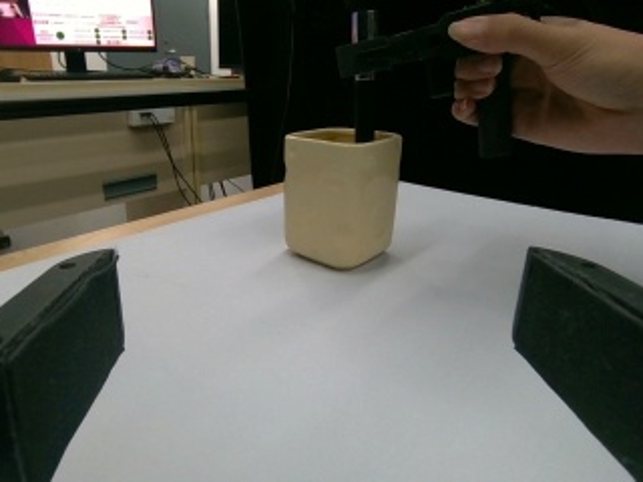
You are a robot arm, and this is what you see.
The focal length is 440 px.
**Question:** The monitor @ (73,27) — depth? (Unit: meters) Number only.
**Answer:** 1.589

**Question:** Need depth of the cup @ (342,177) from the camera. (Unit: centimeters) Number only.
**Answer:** 34.4

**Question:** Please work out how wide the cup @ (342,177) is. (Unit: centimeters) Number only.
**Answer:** 9.6

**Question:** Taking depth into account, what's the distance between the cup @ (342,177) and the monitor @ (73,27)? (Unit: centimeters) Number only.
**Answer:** 164.3

